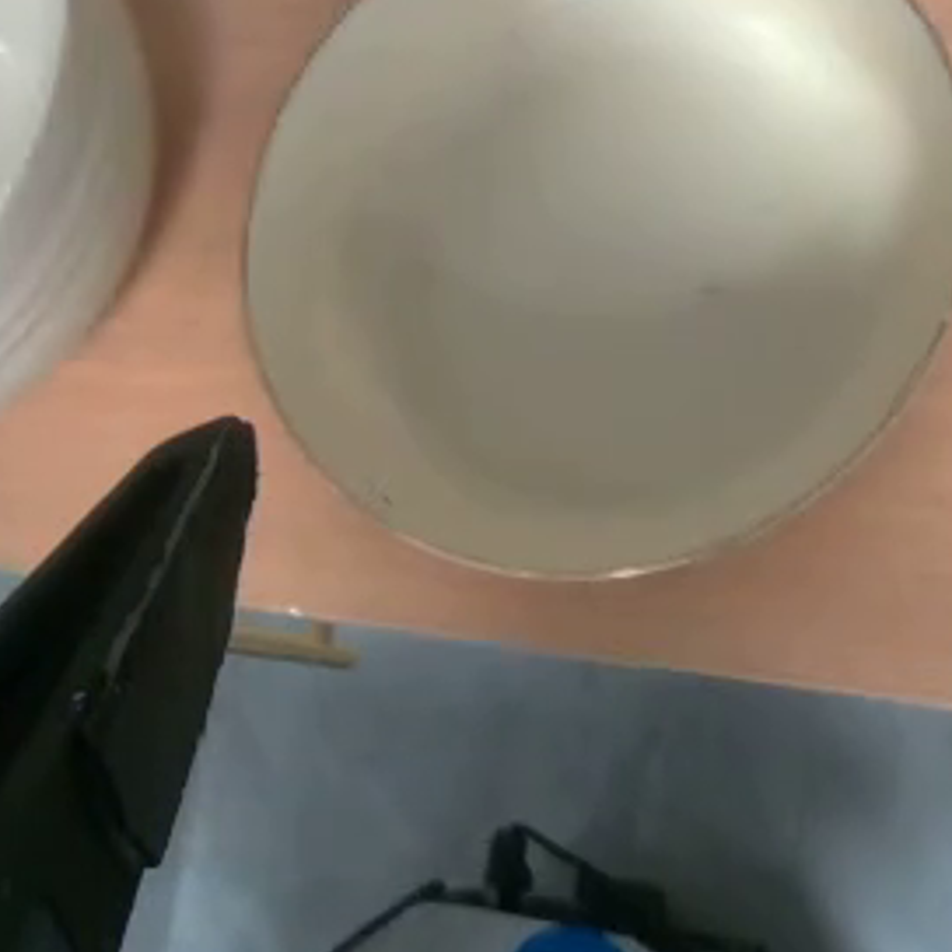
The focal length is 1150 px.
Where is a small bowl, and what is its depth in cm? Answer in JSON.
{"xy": [607, 229], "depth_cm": 24.4}
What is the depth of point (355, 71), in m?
0.24
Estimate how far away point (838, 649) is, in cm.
21.5
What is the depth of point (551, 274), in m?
0.24
